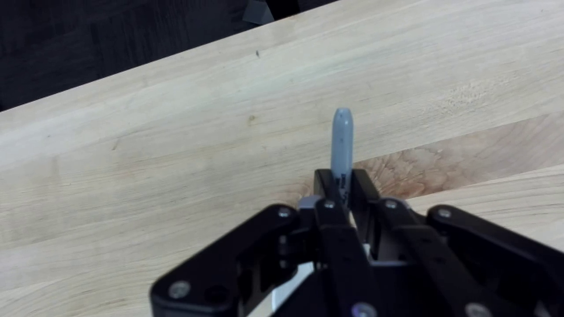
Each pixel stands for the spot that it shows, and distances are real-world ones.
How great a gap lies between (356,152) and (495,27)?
16.0cm

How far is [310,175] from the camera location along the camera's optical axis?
0.983ft

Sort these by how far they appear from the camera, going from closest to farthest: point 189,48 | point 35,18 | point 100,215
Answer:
1. point 100,215
2. point 189,48
3. point 35,18

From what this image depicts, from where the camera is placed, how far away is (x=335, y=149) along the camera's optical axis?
16.9 centimetres

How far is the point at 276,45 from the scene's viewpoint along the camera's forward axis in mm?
311

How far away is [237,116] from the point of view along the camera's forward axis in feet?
1.03

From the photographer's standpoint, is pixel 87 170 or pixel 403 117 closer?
pixel 403 117

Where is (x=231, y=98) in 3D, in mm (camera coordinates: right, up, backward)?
(-51, 60, -316)

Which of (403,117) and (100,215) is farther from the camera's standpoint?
(100,215)

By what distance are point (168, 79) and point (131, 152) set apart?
3.28 inches

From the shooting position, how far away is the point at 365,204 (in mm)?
140

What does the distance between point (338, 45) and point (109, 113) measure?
0.24m

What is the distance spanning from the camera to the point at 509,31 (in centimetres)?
27.7

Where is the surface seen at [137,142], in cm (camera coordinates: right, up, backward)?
(-15.0, 1.8, -33.1)

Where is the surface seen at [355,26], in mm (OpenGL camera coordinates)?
(66, 124, -300)

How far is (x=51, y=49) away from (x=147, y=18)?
1.517 feet

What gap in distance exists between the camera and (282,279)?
4.72 inches

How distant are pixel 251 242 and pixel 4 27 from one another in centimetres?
192.6

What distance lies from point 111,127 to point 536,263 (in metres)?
0.36

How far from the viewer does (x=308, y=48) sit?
0.31 metres

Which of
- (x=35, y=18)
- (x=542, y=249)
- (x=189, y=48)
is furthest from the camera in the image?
(x=35, y=18)

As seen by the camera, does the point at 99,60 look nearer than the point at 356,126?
No

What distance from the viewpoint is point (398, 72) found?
291mm
